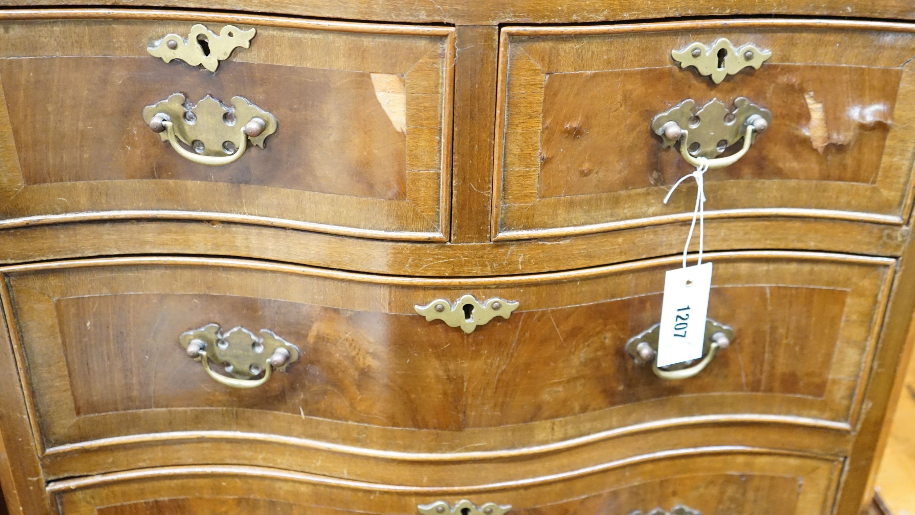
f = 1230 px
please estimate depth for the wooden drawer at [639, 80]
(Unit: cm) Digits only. 80.4
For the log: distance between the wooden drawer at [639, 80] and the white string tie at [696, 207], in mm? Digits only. 105
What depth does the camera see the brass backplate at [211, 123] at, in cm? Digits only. 79.1
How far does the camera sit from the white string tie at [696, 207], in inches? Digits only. 33.4
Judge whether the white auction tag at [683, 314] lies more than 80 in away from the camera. no
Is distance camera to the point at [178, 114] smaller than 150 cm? yes
